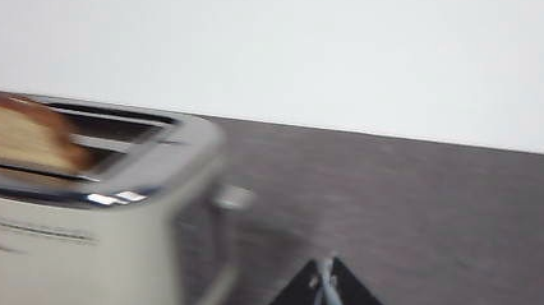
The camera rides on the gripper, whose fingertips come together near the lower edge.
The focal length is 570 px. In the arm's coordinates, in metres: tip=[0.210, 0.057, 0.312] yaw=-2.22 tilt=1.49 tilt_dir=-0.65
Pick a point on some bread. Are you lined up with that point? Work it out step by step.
Bread: pixel (5, 126)
Where the gripper would land if lowered vertically: below the image
Offset right in the image ≈ -0.240 m
Offset up in the image ≈ 0.308 m
Image right, in the arm's axes = (cos(yaw), sin(yaw)) = (cos(-2.22), sin(-2.22)) = (-0.605, -0.797)
Image up, in the arm's axes = (-sin(yaw), cos(yaw)) = (0.797, -0.605)
Move = offset right × image right + offset up × image up = -0.240 × (-0.605, -0.797) + 0.308 × (0.797, -0.605) = (0.391, 0.005) m
Target = tip + move = (0.210, 0.057) + (0.391, 0.005) = (0.601, 0.062) m
Distance to move = √(0.391² + 0.005²) = 0.391 m
Lined up (within 0.02 m)? 0.391 ≥ 0.02, so no
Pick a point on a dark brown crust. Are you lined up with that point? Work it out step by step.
Dark brown crust: pixel (17, 104)
Where the gripper would land if lowered vertically: below the image
Offset right in the image ≈ -0.229 m
Offset up in the image ≈ 0.310 m
Image right, in the arm's axes = (cos(yaw), sin(yaw)) = (cos(-2.22), sin(-2.22)) = (-0.605, -0.797)
Image up, in the arm's axes = (-sin(yaw), cos(yaw)) = (0.797, -0.605)
Move = offset right × image right + offset up × image up = -0.229 × (-0.605, -0.797) + 0.310 × (0.797, -0.605) = (0.386, -0.005) m
Target = tip + move = (0.210, 0.057) + (0.386, -0.005) = (0.596, 0.052) m
Distance to move = √(0.386² + (-0.005)²) = 0.386 m
Lined up (within 0.02 m)? 0.386 ≥ 0.02, so no
